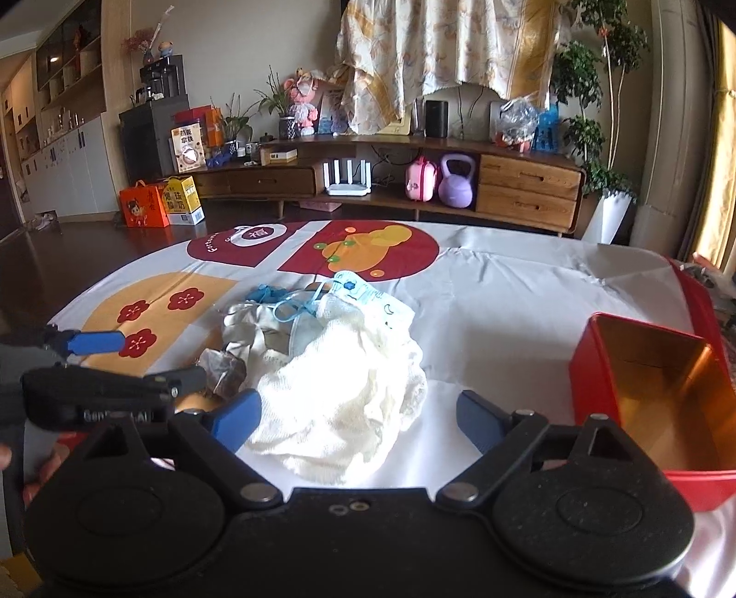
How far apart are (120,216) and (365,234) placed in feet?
8.63

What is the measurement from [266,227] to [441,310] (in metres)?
0.39

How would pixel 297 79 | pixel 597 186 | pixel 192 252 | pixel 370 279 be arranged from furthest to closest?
pixel 297 79
pixel 597 186
pixel 192 252
pixel 370 279

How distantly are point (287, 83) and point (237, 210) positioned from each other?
0.88 meters

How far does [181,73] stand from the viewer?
1787 mm

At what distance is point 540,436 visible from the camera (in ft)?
0.24

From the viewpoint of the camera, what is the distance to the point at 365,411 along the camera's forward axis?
9.73 inches

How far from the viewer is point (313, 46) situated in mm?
1529

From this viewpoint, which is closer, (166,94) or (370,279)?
(370,279)

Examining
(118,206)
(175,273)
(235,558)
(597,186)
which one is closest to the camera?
(235,558)

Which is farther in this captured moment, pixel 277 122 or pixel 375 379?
pixel 277 122

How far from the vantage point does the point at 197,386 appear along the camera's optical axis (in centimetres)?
20.6

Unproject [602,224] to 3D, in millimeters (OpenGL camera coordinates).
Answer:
(1179, 432, -1331)

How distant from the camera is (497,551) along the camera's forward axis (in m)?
0.04

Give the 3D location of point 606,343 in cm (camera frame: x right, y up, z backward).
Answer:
(25.4, -3.1, -28.8)

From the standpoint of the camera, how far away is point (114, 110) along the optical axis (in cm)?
186.6

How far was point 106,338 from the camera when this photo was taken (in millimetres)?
226

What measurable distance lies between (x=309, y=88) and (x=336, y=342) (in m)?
1.91

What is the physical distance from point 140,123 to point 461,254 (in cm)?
243.1

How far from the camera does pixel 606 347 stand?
29.0 cm

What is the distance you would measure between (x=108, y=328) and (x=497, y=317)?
1.674 ft

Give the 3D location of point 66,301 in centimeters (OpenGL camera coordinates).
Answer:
(-164.3, 6.8, -139.1)
